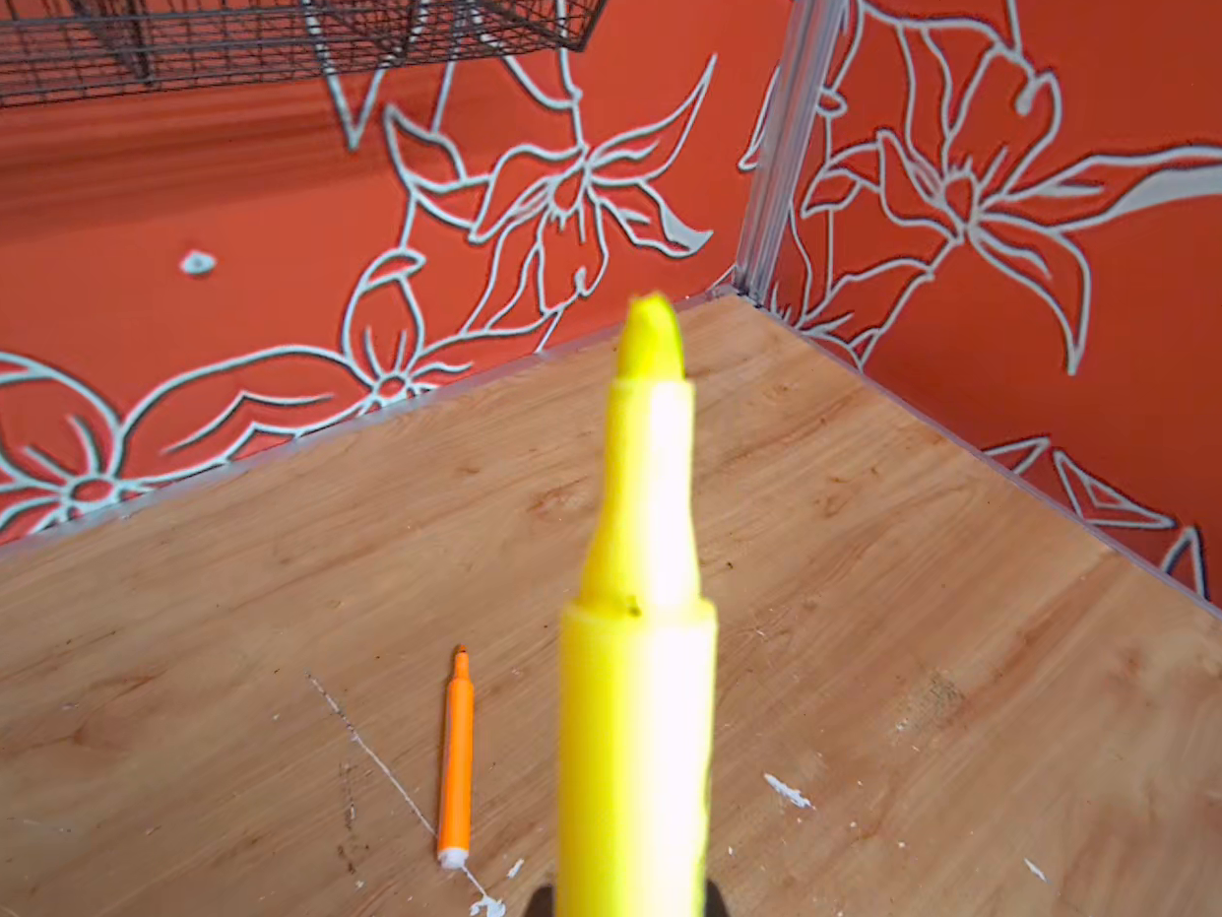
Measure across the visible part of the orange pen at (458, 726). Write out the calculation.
Physical span: about 12.0 cm
Edge pixels: (452, 869), (462, 647)
Apparent span = sqrt((462 - 452)^2 + (869 - 647)^2) = 222 px
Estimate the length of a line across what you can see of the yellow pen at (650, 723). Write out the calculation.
Physical span: about 1.4 cm
Edge pixels: (560, 722), (710, 725)
Apparent span = sqrt((710 - 560)^2 + (725 - 722)^2) = 150 px
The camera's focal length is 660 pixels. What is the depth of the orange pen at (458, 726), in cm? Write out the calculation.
Depth = focal length * physical span / apparent span = 660 * 12.0 / 222 = 35.7 cm
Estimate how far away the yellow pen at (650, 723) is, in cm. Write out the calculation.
Depth = focal length * physical span / apparent span = 660 * 1.4 / 150 = 6.2 cm
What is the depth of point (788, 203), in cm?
75.2
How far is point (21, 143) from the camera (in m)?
0.357
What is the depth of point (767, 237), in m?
0.767
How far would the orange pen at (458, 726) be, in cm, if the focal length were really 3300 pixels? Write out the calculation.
Depth = focal length * physical span / apparent span = 3300 * 12.0 / 222 = 178.4 cm
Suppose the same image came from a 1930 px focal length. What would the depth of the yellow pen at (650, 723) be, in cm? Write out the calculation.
Depth = focal length * physical span / apparent span = 1930 * 1.4 / 150 = 18.0 cm
